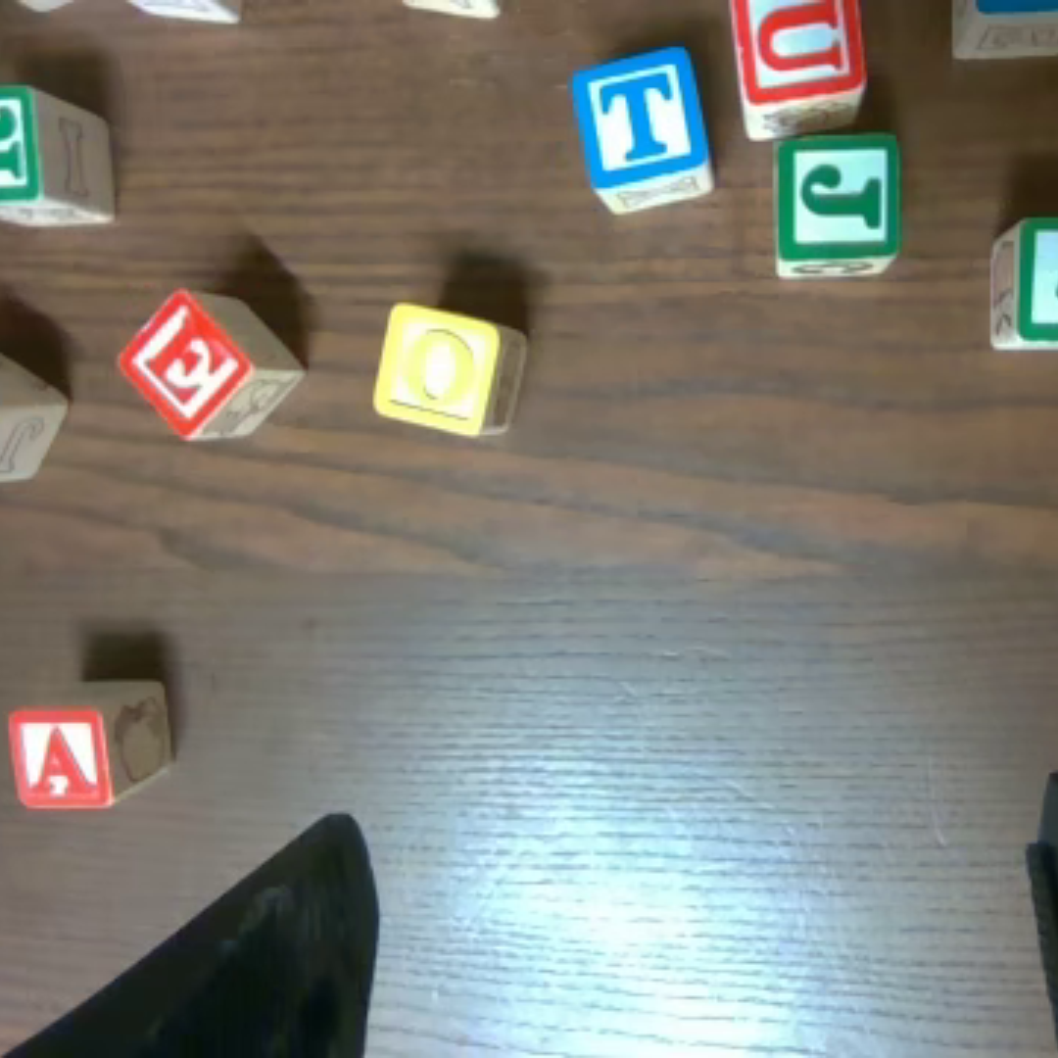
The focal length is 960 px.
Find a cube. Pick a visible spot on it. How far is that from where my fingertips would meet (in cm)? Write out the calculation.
Where the fingertips would meet: pixel (673, 875), depth ≈ 9.5 cm
Cube: pixel (210, 368), depth ≈ 25.6 cm
Forward = object depth − fingertip depth = 25.6 − 9.5 = 16.1 cm
Right of the fingertips ≈ -12.5 cm
Down from the fingertips ≈ -7.7 cm
Distance = √(forward² + right² + down²) = √(16.1² + (-12.5)² + (-7.7)²) = 21.8 cm
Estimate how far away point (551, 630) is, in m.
0.287
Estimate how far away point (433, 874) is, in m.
0.300
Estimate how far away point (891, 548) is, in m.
0.274
